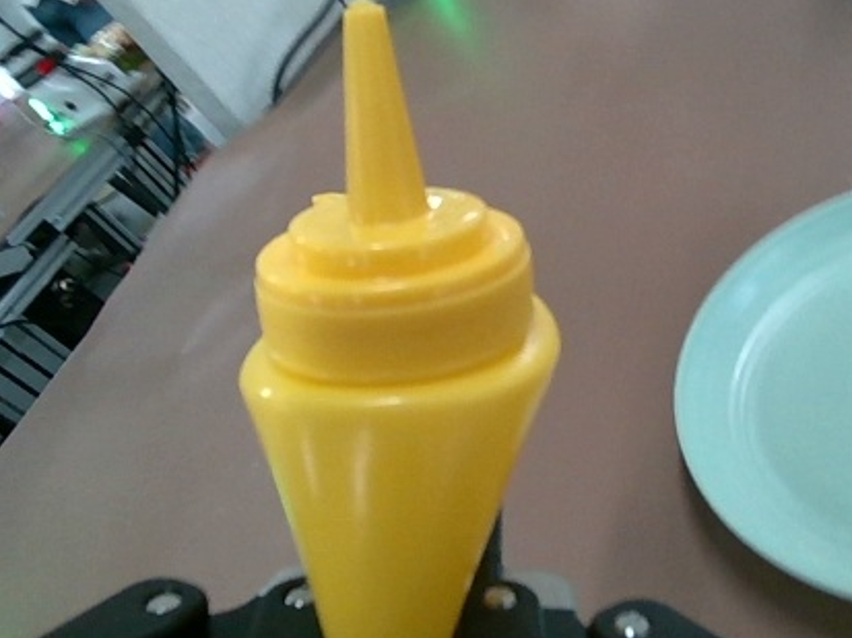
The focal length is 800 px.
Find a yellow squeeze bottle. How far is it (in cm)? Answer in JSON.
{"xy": [401, 360], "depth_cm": 10.0}
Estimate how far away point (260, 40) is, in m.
1.261
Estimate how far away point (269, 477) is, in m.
0.502
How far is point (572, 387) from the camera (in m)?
0.423
